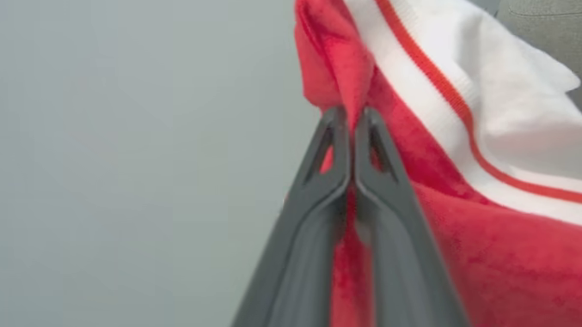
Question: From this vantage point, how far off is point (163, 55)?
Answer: 45.3 centimeters.

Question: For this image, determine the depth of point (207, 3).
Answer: 47.0 centimeters.

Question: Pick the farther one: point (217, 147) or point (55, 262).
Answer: Point (217, 147).

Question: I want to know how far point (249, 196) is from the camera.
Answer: 54.9 centimeters.

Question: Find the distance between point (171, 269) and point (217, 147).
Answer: 14.2 centimeters.

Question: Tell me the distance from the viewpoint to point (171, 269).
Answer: 50.2 centimeters.

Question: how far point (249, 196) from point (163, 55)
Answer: 20.2 centimeters.

